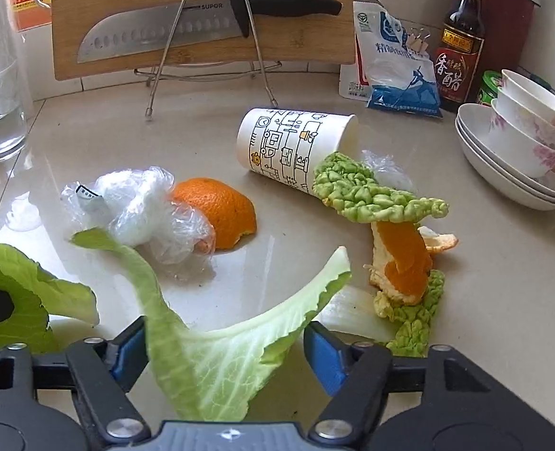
### Any idea how far the spot at (518, 276) is from the crumpled plastic wrap near (147, 217), in inches?
11.7 in

### Depth to the crumpled plastic wrap near (147, 217), please. Give it in inches.
7.8 in

### quick q: the knife near (143, 30) under 21 in from the cam?
Yes

### What is the distance between the spot at (207, 278) and the tipped paper cup near (290, 145), measured point to point, in inches?
4.3 in

### The spot at (207, 278) closer than the spot at (518, 276)?
Yes

### how far away is the spot at (217, 101) from the knife near (143, 30)
Give it in inches.
4.8 in

### In this image, which is closer: the spot at (274, 385) or the tipped paper cup near (290, 145)?
The spot at (274, 385)

### How far away does the spot at (505, 219) sit from the point where this was shot, in inches?
12.0 in

